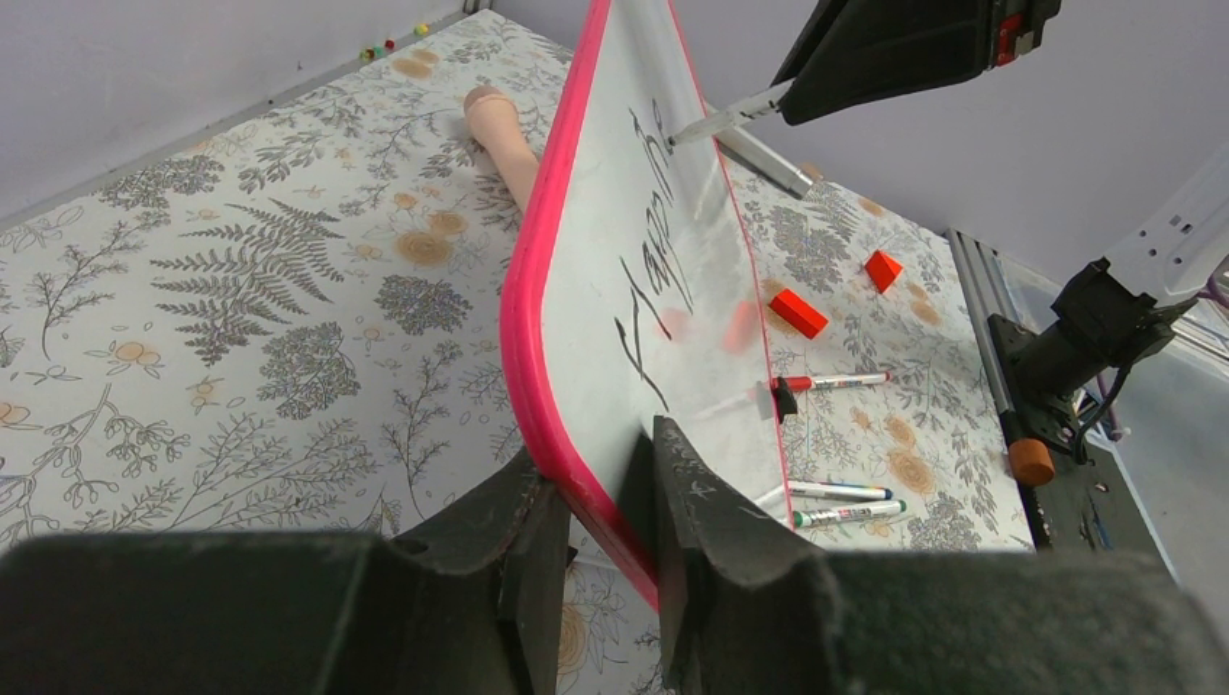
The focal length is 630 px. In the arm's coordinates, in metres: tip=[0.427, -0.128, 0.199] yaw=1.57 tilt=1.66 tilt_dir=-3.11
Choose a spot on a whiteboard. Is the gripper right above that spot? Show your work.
Whiteboard: pixel (634, 343)
Going straight down, the gripper lands at: (608, 432)
Offset right in the image ≈ 0.002 m
Offset up in the image ≈ 0.020 m
Image right, in the arm's axes = (cos(yaw), sin(yaw)) = (cos(1.57), sin(1.57)) = (0.001, 1.000)
Image up, in the arm's axes = (-sin(yaw), cos(yaw)) = (-1.000, 0.001)
Move = offset right × image right + offset up × image up = 0.002 × (0.001, 1.000) + 0.020 × (-1.000, 0.001) = (-0.020, 0.002) m
Goal = tip + move = (0.427, -0.128) + (-0.020, 0.002) = (0.407, -0.126) m
Length of the move = √((-0.020)² + 0.002²) = 0.02010 m
Lined up (within 0.02 m)? 0.02010 ≥ 0.02, so no
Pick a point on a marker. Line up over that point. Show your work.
Marker: pixel (855, 513)
Going straight down, the gripper lands at: (608, 432)
Offset right in the image ≈ 0.240 m
Offset up in the image ≈ 0.133 m (as if seen from straight overhead; perspective puts the point's pixel below the landing spot)
Image right, in the arm's axes = (cos(yaw), sin(yaw)) = (cos(1.57), sin(1.57)) = (0.001, 1.000)
Image up, in the arm's axes = (-sin(yaw), cos(yaw)) = (-1.000, 0.001)
Move = offset right × image right + offset up × image up = 0.240 × (0.001, 1.000) + 0.133 × (-1.000, 0.001) = (-0.133, 0.240) m
Goal = tip + move = (0.427, -0.128) + (-0.133, 0.240) = (0.294, 0.112) m
Length of the move = √((-0.133)² + 0.240²) = 0.274 m
Lined up before the move (within 0.02 m)? 0.274 ≥ 0.02, so no
